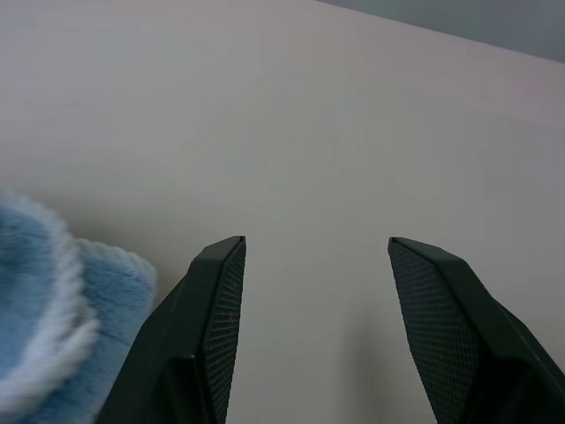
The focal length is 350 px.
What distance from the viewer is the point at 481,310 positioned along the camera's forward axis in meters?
0.06

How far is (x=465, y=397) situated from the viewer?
0.06m

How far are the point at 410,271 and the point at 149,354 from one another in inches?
2.44

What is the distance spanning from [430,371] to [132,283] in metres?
0.11

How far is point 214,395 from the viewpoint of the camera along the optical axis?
6.2 centimetres

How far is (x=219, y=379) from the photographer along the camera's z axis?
66mm

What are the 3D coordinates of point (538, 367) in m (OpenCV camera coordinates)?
(0.043, 0.025, 0.056)

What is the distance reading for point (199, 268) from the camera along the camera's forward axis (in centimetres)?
7.3

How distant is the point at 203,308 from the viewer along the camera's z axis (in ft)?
0.21

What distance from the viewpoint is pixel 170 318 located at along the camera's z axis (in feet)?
0.21

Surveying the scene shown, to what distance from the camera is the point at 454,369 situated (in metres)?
0.07

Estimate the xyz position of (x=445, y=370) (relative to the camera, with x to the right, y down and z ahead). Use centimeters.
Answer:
(3.4, 3.2, 6.9)

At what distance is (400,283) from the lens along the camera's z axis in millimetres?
93

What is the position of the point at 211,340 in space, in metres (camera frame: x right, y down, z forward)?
(-0.012, 0.023, 0.062)
